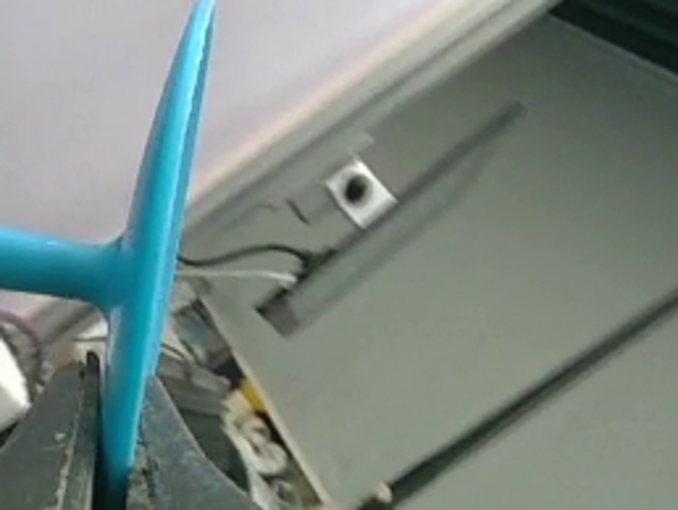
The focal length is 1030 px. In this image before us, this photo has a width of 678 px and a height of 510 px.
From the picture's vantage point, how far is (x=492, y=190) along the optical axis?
3659mm

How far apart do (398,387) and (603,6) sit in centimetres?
153.1

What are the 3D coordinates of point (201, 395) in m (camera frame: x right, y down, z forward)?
(-0.122, 0.124, 0.905)

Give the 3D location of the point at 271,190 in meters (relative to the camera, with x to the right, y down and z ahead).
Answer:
(-0.056, -0.052, 0.842)

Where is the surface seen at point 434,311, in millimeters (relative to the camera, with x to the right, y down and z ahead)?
(292, 181, 3433)

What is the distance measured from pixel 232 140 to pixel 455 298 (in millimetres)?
2640

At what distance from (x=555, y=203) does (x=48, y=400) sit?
349.4cm

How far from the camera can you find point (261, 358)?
3544mm

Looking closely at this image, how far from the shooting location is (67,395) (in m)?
0.123

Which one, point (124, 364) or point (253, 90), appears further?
point (253, 90)

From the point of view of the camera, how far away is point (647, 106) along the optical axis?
11.952 ft

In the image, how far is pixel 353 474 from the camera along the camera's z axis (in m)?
3.157

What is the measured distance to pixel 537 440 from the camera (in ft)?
10.022

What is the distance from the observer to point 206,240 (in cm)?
83.7

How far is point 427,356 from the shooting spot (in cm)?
334.3

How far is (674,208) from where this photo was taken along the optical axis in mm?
3361

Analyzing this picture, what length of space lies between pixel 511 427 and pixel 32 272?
3.057 meters

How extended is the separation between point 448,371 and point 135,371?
3198 mm

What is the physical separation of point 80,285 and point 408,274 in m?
3.441
